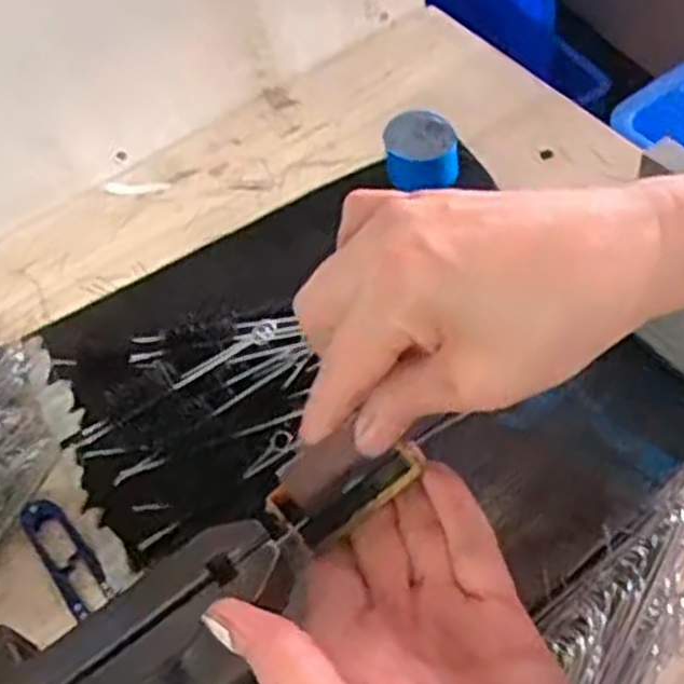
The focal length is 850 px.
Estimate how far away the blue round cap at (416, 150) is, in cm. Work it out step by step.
Edge pixels: (420, 109), (420, 190)
True size ≈ 5.5 cm
Size in pixels = 190 − 109 = 81 px
Distance = focal length × true size / size in pixels = 850 × 5.5 / 81 = 57.7 cm
